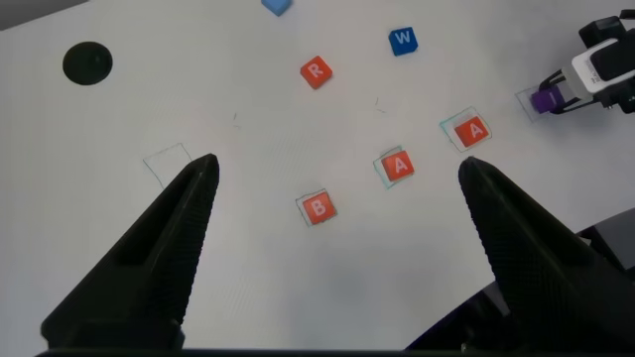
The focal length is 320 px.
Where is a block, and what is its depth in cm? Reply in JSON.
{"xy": [402, 38], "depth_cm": 42.5}
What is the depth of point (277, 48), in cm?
42.4
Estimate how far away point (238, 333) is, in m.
0.364
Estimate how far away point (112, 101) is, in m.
0.394
